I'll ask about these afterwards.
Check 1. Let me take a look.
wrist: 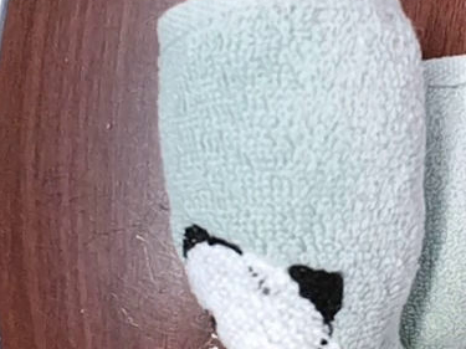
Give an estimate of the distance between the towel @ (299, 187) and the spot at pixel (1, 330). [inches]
6.5
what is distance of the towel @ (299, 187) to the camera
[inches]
2.7
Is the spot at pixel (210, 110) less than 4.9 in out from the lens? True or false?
true
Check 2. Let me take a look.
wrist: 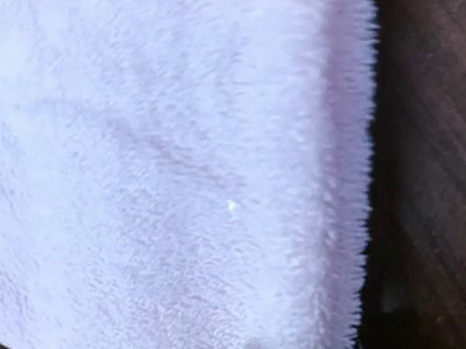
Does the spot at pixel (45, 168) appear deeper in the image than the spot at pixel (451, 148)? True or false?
true
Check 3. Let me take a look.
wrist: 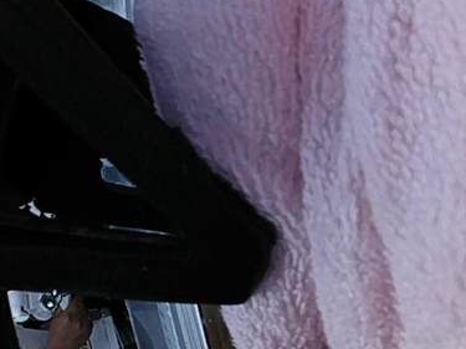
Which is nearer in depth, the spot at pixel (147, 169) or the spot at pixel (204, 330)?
spot at pixel (147, 169)
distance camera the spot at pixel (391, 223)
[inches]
2.2
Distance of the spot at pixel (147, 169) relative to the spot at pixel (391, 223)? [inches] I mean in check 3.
1.5
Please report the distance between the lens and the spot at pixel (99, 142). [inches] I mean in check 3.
2.5
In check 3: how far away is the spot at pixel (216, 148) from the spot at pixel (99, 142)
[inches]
0.8
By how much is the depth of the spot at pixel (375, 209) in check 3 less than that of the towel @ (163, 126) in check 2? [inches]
1.9
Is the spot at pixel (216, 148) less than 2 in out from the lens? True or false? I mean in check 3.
false
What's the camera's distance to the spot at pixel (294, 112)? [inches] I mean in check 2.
3.4
